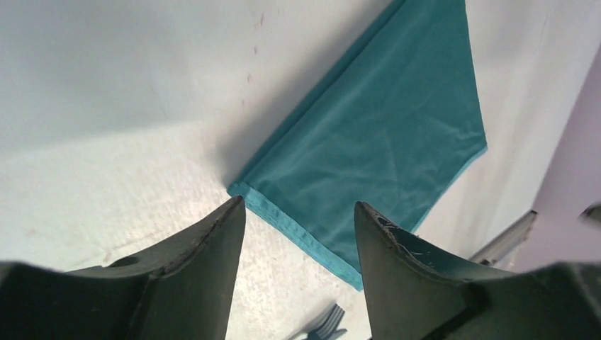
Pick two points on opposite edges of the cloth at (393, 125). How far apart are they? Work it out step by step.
Physical size ≈ 24.3 cm
Opposite edges: (291, 240), (469, 41)
Size in the image = √((469 - 291)² + (240 - 41)²) = 267 px
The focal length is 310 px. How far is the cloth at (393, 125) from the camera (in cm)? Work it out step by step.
Depth = focal length · physical size / size in the image = 310 · 24.3 / 267 = 28.2 cm
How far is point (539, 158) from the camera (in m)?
0.57
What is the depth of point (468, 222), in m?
0.48
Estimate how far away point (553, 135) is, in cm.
56.0
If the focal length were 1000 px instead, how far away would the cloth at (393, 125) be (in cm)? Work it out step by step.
Depth = focal length · physical size / size in the image = 1000 · 24.3 / 267 = 91.0 cm
